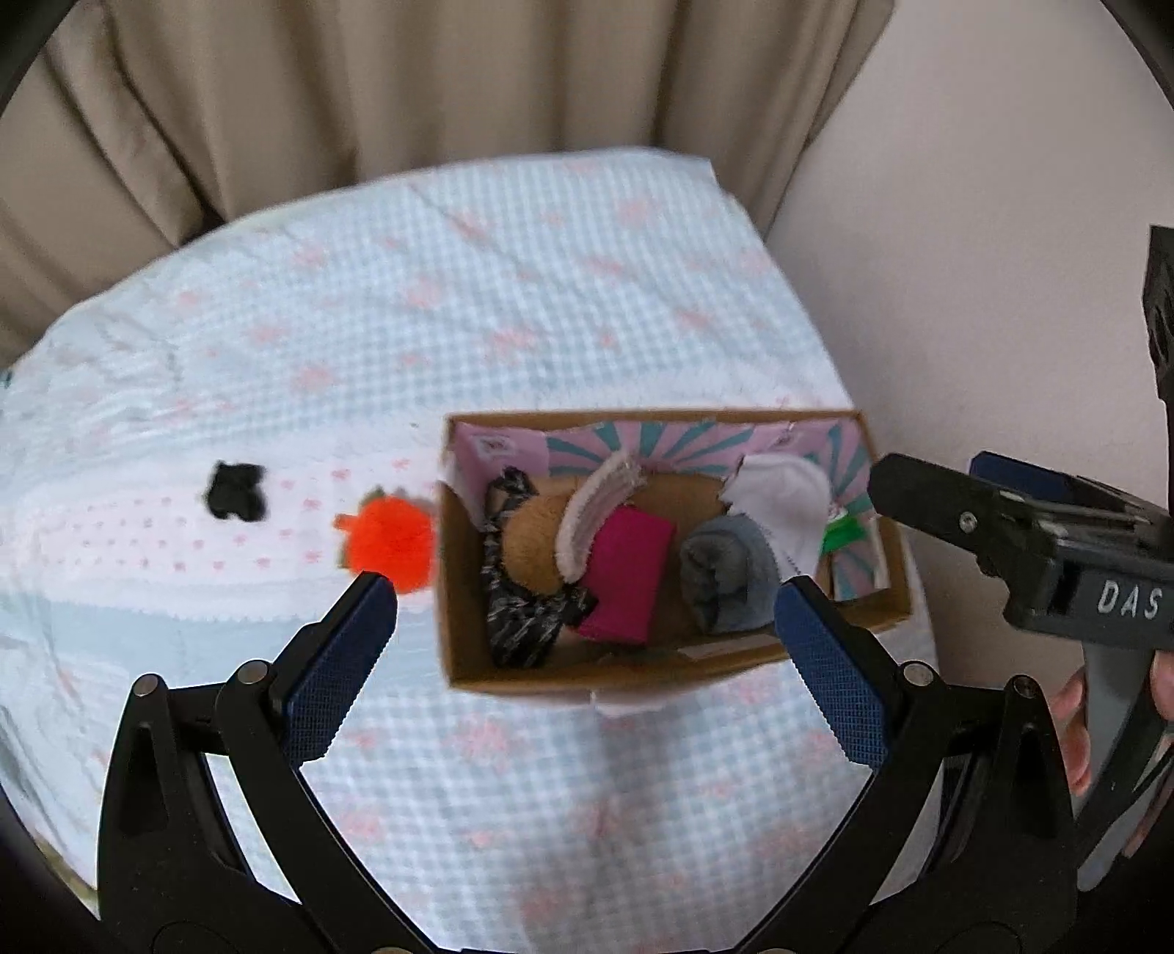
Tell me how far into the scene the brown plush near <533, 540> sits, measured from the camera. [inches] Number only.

12.3

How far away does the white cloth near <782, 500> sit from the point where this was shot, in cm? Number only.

32.8

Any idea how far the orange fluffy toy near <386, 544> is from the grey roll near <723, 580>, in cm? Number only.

25.2

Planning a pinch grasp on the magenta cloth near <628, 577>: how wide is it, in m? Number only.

0.056

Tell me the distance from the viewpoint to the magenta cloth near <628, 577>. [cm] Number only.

31.6

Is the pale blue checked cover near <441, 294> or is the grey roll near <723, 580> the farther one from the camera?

pale blue checked cover

